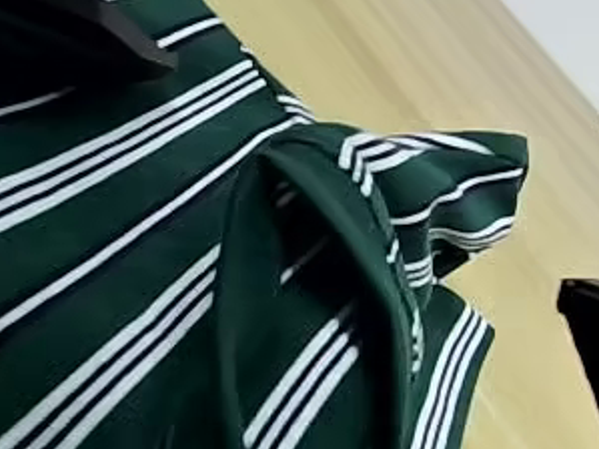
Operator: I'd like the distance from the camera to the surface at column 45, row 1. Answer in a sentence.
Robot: The z-distance from the camera to the surface at column 45, row 1 is 0.123 m.
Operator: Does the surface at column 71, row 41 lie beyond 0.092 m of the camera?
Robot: Yes
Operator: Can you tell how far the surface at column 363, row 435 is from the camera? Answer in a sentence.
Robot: The camera sees the surface at column 363, row 435 at a depth of 0.135 m.
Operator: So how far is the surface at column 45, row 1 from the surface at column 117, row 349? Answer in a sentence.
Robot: The distance of the surface at column 45, row 1 from the surface at column 117, row 349 is about 0.072 m.
